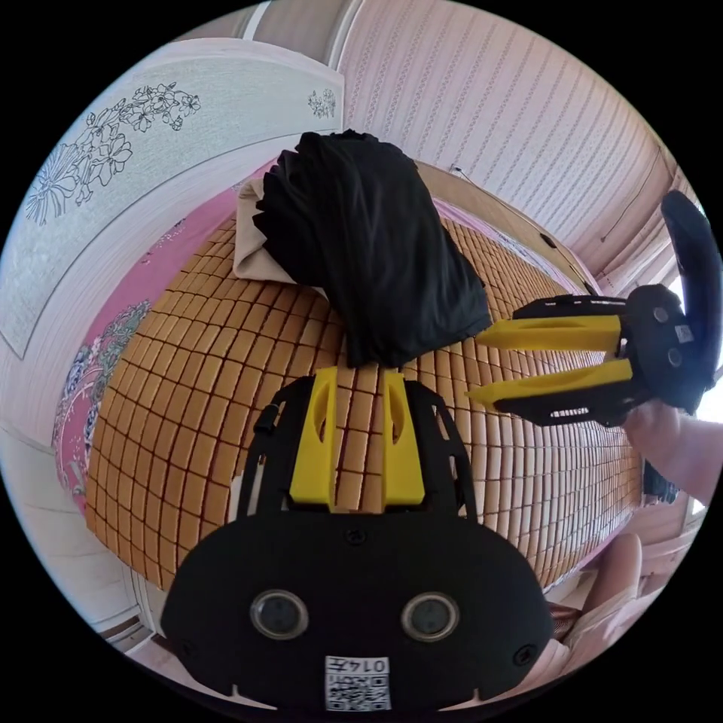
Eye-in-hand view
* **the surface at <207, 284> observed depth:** 0.277 m
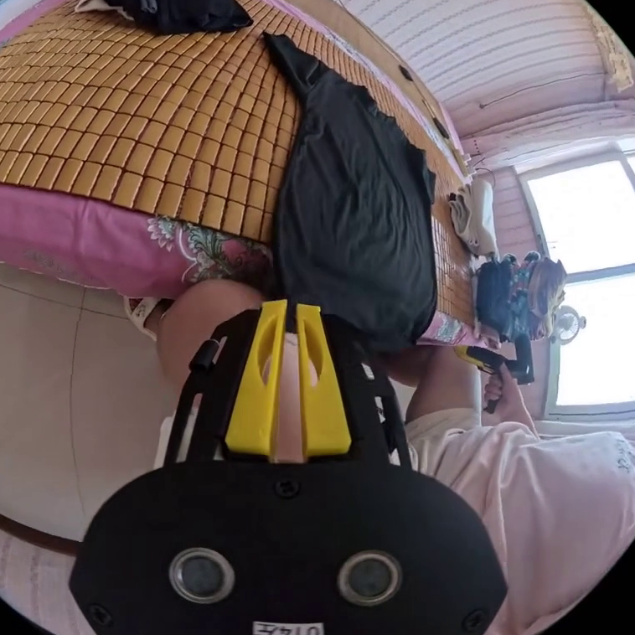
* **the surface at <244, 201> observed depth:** 0.266 m
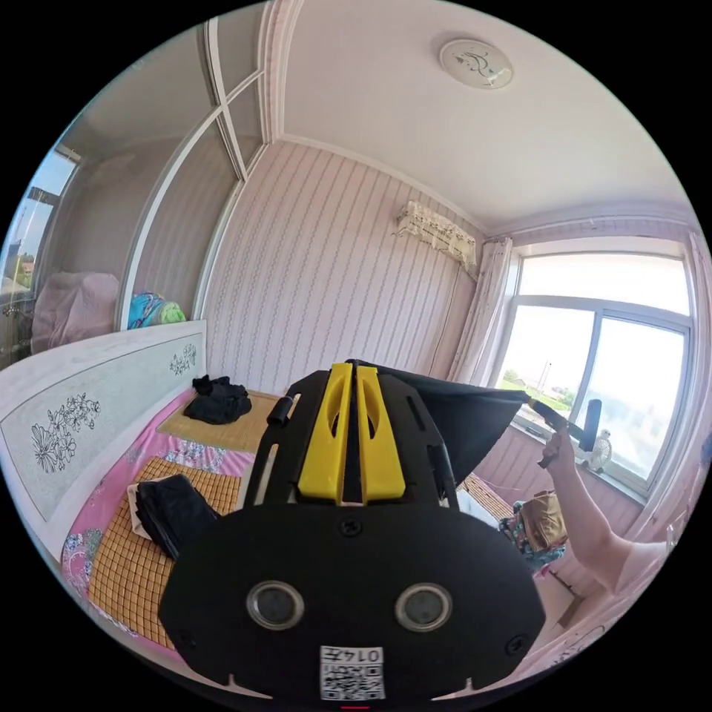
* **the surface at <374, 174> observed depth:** 1.752 m
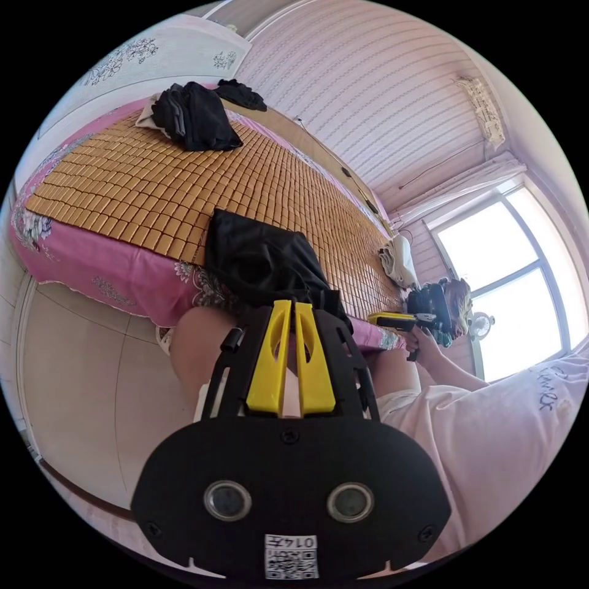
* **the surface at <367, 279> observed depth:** 0.737 m
